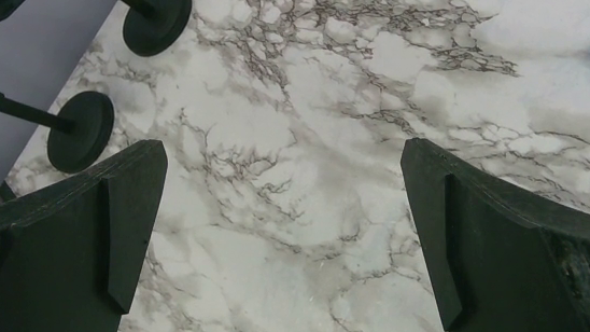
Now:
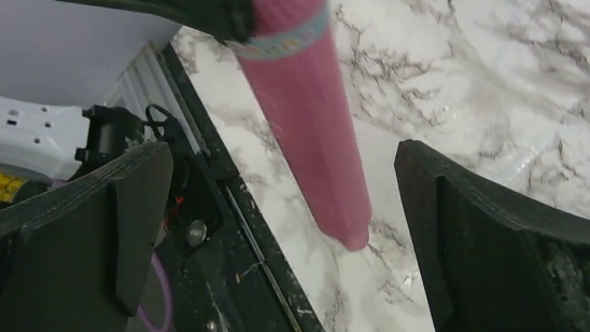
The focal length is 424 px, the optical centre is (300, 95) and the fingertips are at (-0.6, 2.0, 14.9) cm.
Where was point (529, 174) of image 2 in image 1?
[388, 249]
